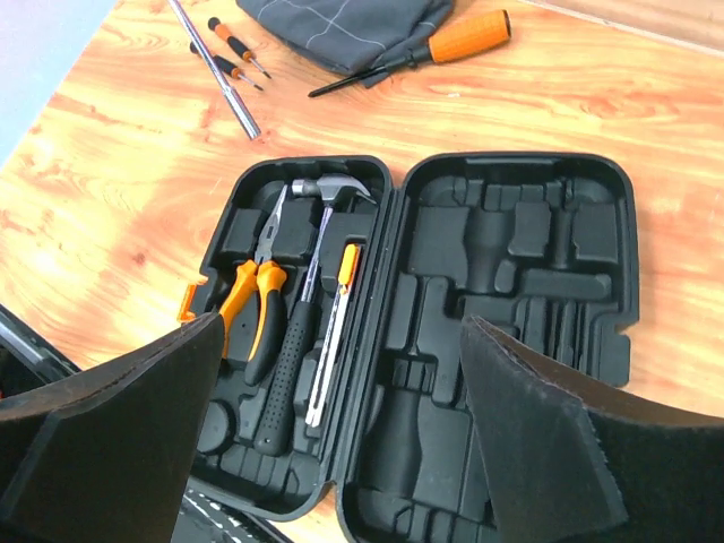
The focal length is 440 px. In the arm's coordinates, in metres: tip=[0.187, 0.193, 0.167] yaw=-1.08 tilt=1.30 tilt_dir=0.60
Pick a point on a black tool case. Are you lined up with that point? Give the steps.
Black tool case: pixel (518, 240)
Spot straight below the gripper: (428, 386)
Offset right in the image ≈ 0.064 m
Offset up in the image ≈ 0.085 m
Image right, in the arm's axes = (cos(yaw), sin(yaw)) = (cos(-1.08), sin(-1.08)) = (0.471, -0.882)
Image up, in the arm's axes = (-sin(yaw), cos(yaw)) = (0.882, 0.471)
Move = offset right × image right + offset up × image up = 0.064 × (0.471, -0.882) + 0.085 × (0.882, 0.471) = (0.105, -0.016) m
New position = tip + move = (0.187, 0.193) + (0.105, -0.016) = (0.292, 0.177) m
Distance to move = √(0.105² + (-0.016)²) = 0.106 m
Lined up (within 0.02 m)? 0.106 ≥ 0.02, so no
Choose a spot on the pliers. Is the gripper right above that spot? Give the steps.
Pliers: pixel (260, 274)
Spot straight below the gripper: (428, 386)
Offset right in the image ≈ -0.120 m
Offset up in the image ≈ 0.087 m
Image right, in the arm's axes = (cos(yaw), sin(yaw)) = (cos(-1.08), sin(-1.08)) = (0.471, -0.882)
Image up, in the arm's axes = (-sin(yaw), cos(yaw)) = (0.882, 0.471)
Move = offset right × image right + offset up × image up = -0.120 × (0.471, -0.882) + 0.087 × (0.882, 0.471) = (0.020, 0.147) m
New position = tip + move = (0.187, 0.193) + (0.020, 0.147) = (0.207, 0.340) m
Distance to move = √(0.020² + 0.147²) = 0.148 m
Lined up (within 0.02 m)? 0.148 ≥ 0.02, so no
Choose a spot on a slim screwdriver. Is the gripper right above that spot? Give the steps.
Slim screwdriver: pixel (227, 67)
Spot straight below the gripper: (428, 386)
Offset right in the image ≈ -0.199 m
Offset up in the image ≈ 0.345 m
Image right, in the arm's axes = (cos(yaw), sin(yaw)) = (cos(-1.08), sin(-1.08)) = (0.471, -0.882)
Image up, in the arm's axes = (-sin(yaw), cos(yaw)) = (0.882, 0.471)
Move = offset right × image right + offset up × image up = -0.199 × (0.471, -0.882) + 0.345 × (0.882, 0.471) = (0.211, 0.338) m
New position = tip + move = (0.187, 0.193) + (0.211, 0.338) = (0.398, 0.531) m
Distance to move = √(0.211² + 0.338²) = 0.398 m
Lined up (within 0.02 m)? 0.398 ≥ 0.02, so no
